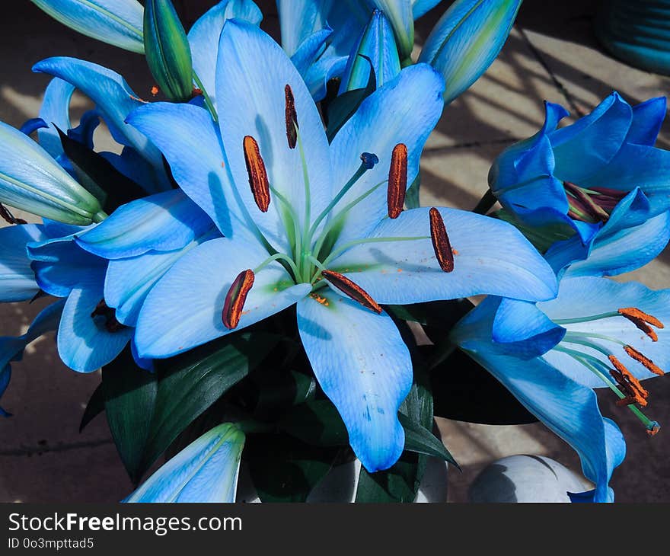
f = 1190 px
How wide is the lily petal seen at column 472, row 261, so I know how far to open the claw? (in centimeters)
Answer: It's about 4.1 centimeters across.
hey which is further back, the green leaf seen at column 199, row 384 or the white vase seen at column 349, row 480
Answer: I think the white vase.
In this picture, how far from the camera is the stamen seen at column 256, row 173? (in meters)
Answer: Somewhere near 0.550 meters.
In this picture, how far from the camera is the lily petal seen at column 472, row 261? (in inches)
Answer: Close to 21.3 inches.
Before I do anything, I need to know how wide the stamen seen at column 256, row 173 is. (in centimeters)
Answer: About 0.8 centimeters across.
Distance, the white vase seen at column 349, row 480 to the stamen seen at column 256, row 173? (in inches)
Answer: That's roughly 9.0 inches.
